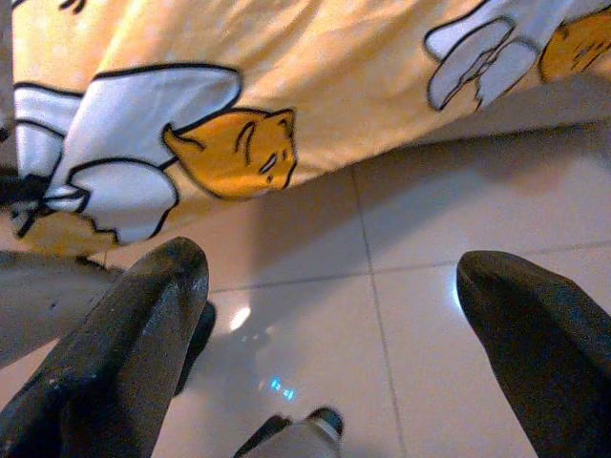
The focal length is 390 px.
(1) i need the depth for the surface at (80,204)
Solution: Roughly 0.327 m from the viewpoint.
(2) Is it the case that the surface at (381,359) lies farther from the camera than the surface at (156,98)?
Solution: Yes
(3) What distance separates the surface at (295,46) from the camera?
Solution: About 0.380 m.
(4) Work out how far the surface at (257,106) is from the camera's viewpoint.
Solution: Estimated at 0.383 m.
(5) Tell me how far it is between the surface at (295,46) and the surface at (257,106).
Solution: Looks like 0.069 m.
